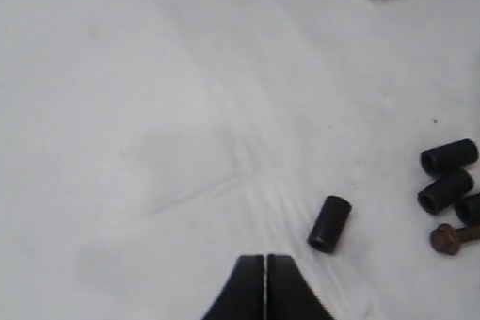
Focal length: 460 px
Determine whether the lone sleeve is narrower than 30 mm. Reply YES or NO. YES.
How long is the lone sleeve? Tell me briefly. That's around 36 mm.
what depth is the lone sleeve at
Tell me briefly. Approximately 284 mm.
